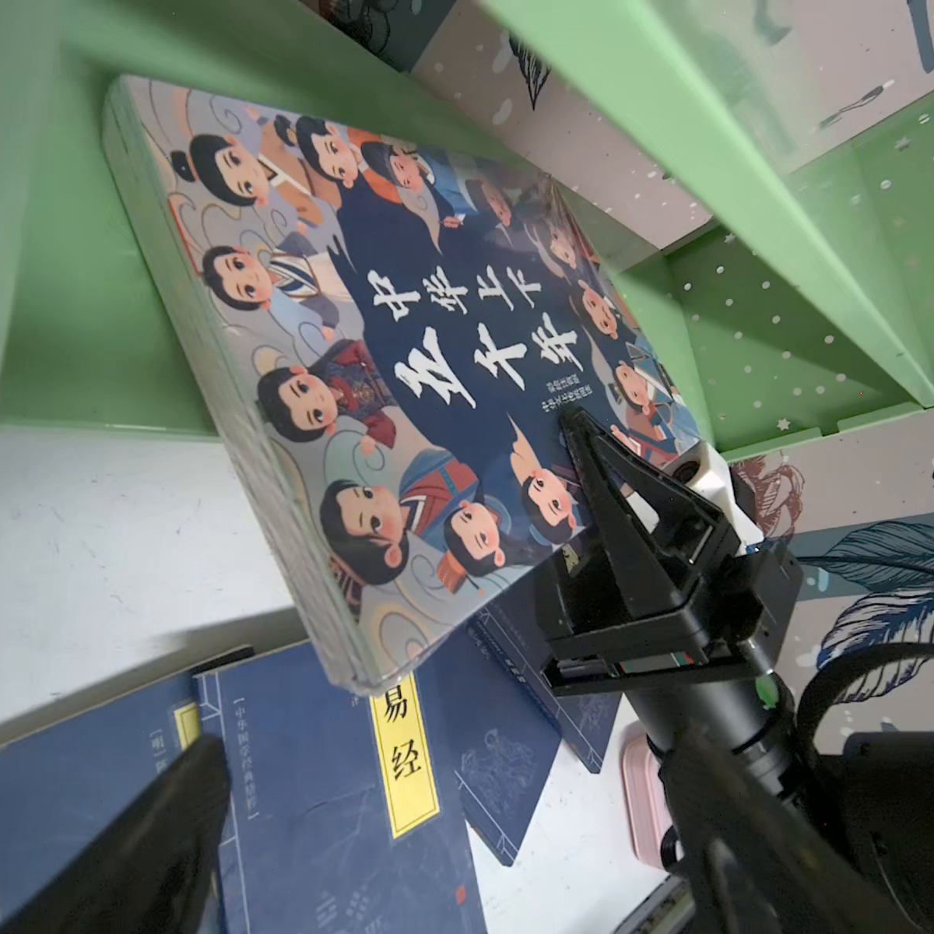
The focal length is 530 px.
Which way is the yellow label at (418, 802) from the hand, and how far along each of the hand's axes (inches)?
0.6 inches to the left, 8.0 inches down, 4.7 inches forward.

Given the gripper's current pointing direction, how far ahead of the fingertips is the cover at (398, 309) (inches)?
4.9 inches.

Give me the side offset to the cover at (398, 309), measured from the fingertips. Measure in inches.
0.6 inches to the left.

Along the gripper frame's vertical axis, how far is the cover at (398, 309) from where the gripper points (inches)?
1.9 inches up.

